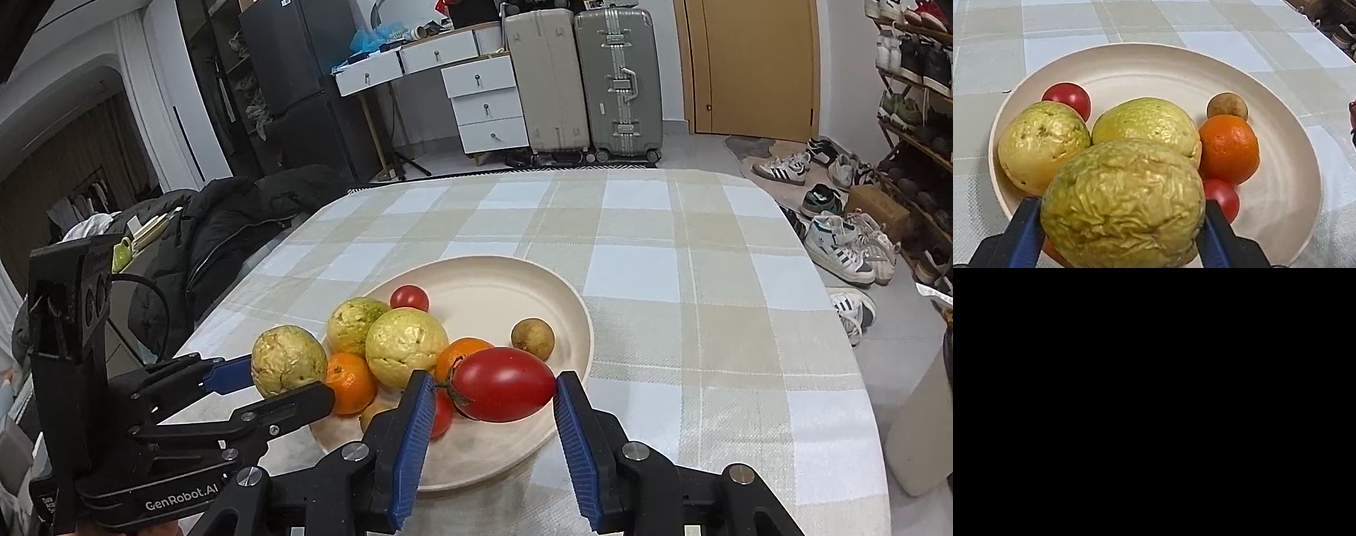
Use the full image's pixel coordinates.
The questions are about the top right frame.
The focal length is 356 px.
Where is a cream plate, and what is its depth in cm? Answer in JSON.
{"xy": [1291, 156], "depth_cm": 24.2}
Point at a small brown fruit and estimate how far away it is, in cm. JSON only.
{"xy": [1227, 105], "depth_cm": 24.8}
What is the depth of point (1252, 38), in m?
0.412
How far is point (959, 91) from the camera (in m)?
0.291
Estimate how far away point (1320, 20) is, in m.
1.616
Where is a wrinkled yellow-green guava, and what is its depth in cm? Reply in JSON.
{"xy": [1123, 214], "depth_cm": 10.1}
